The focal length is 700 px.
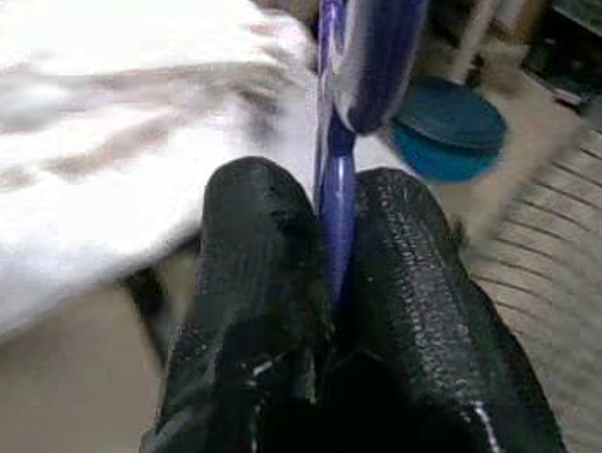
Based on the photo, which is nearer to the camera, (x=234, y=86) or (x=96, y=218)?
(x=96, y=218)

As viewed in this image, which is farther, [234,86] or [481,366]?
[234,86]

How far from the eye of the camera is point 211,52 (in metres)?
0.320

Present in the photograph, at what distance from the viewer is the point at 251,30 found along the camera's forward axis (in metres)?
0.343

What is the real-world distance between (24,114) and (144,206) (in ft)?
0.211

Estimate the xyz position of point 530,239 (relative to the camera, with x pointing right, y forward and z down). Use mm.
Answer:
(87, 266, 4)

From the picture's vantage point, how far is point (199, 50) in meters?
0.317

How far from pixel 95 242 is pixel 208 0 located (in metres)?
0.159

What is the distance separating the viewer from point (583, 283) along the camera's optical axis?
0.258 meters

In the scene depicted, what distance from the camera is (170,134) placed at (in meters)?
0.316

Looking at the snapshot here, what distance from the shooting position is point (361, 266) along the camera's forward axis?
0.238 ft

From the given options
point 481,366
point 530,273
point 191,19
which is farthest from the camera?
point 191,19

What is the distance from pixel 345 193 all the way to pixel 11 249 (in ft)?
0.688

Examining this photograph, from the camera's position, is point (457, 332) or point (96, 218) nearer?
point (457, 332)

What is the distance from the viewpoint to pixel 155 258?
10.76 inches

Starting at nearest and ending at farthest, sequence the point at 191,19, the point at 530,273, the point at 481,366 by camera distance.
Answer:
the point at 481,366 → the point at 530,273 → the point at 191,19

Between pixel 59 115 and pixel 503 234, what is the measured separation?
0.624 feet

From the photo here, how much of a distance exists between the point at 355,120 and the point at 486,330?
23 mm

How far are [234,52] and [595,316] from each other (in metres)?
0.194

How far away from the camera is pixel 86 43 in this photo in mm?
297

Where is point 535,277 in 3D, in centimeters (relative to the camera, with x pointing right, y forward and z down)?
(8.8, 26.6, 1.8)

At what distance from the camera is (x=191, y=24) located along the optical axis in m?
0.331

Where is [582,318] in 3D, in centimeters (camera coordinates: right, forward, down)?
(10.1, 25.8, 3.2)
